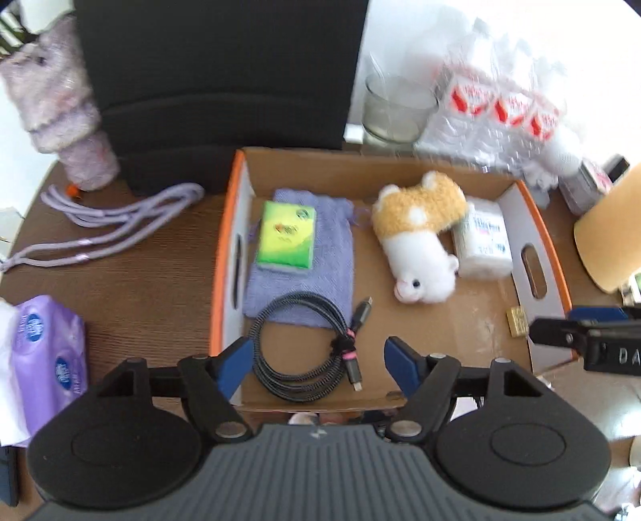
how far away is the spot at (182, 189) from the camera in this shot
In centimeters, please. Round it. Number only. 27
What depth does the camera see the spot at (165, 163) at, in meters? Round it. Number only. 0.28
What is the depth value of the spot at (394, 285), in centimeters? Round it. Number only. 29
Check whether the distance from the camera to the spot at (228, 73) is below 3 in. No.
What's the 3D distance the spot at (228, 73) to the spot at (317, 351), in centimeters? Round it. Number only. 25
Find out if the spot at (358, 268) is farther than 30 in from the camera No.
